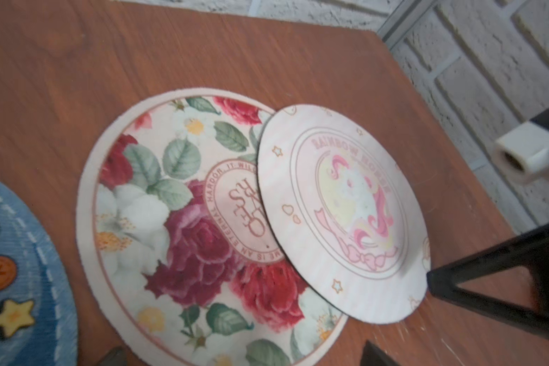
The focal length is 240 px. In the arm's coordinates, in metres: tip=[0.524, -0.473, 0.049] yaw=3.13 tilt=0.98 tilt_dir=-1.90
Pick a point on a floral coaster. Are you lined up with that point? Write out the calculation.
Floral coaster: pixel (205, 300)
Spot straight below the gripper: (224, 347)
Gap right in the image: about -0.012 m
Gap up in the image: about 0.021 m
Image right, in the arm's axes = (cos(yaw), sin(yaw)) = (cos(3.13), sin(3.13)) = (-1.000, 0.012)
Image up, in the arm's axes = (-sin(yaw), cos(yaw)) = (-0.012, -1.000)
Move = gap right * image right + gap up * image up = -0.012 * (-1.000, 0.012) + 0.021 * (-0.012, -1.000) = (0.012, -0.021) m
New position = tip + move = (0.524, -0.473) + (0.012, -0.021) = (0.536, -0.494) m
Distance to move = sqrt(0.012^2 + (-0.021)^2) = 0.024 m
Lined up (within 0.02 m)? 0.024 >= 0.02, so no
